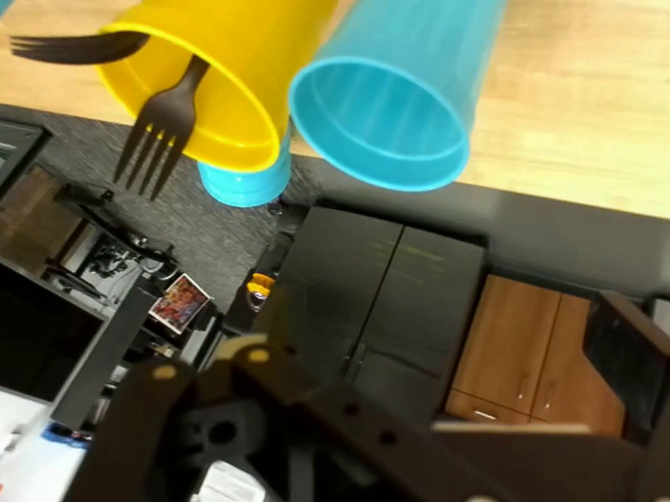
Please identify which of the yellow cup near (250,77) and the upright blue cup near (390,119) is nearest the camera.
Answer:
yellow cup
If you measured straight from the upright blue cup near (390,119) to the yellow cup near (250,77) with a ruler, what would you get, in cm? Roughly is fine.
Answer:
7
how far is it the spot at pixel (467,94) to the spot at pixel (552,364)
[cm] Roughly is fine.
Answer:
196
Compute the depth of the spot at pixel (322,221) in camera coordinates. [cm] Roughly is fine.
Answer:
257
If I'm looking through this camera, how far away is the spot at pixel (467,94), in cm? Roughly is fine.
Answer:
19
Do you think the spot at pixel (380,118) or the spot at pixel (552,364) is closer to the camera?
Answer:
spot at pixel (380,118)
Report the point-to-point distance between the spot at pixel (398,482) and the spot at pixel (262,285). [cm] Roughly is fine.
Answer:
262
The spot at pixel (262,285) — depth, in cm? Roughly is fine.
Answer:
266
